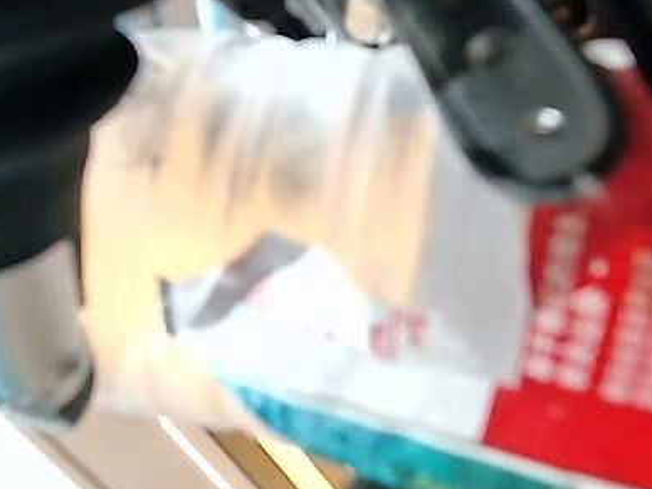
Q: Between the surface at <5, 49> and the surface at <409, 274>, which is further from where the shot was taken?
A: surface at <409, 274>
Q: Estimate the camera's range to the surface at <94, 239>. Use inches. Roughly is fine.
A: 4
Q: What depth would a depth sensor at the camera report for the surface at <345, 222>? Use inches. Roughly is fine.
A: 4
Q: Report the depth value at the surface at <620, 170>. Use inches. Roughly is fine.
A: 4
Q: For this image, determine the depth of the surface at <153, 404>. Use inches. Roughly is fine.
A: 4
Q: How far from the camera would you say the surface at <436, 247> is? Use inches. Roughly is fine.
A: 4
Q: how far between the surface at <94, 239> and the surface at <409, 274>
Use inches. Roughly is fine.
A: 2
